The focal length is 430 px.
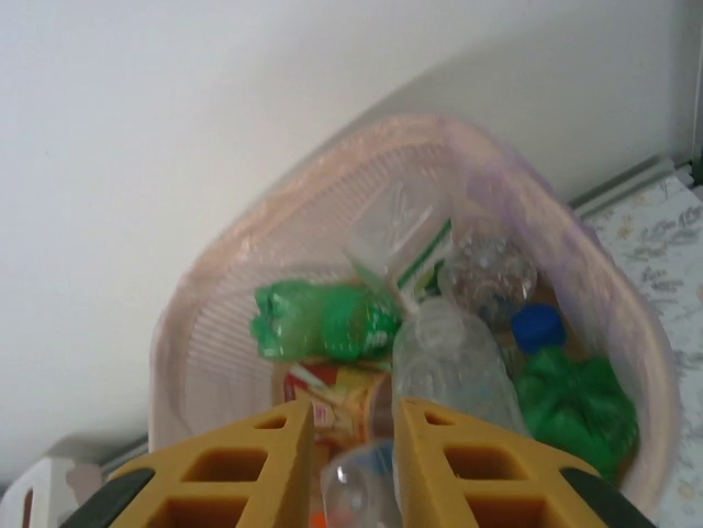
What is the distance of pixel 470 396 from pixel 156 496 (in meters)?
0.177

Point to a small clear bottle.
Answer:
(364, 491)

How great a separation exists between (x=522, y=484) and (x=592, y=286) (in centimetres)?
12.8

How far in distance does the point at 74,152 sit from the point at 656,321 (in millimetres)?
382

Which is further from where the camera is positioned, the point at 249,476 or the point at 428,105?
the point at 428,105

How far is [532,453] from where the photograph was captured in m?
0.067

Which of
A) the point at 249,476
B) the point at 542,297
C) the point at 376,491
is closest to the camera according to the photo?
the point at 249,476

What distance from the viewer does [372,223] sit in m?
0.258

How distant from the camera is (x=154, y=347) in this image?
28.1cm

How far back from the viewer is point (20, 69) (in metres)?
0.286

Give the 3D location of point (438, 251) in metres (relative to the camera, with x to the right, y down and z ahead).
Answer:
(0.054, -0.007, 0.273)

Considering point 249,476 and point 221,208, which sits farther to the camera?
point 221,208

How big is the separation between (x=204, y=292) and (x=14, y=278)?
242 mm

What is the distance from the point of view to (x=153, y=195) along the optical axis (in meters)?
0.375

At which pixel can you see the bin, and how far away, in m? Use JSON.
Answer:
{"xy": [209, 320], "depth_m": 0.311}

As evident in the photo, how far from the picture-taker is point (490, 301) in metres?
0.270

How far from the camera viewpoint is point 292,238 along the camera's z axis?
0.317 meters

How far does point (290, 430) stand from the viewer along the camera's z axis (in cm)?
7.5

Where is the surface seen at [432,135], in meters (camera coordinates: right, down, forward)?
(0.045, -0.072, 0.244)
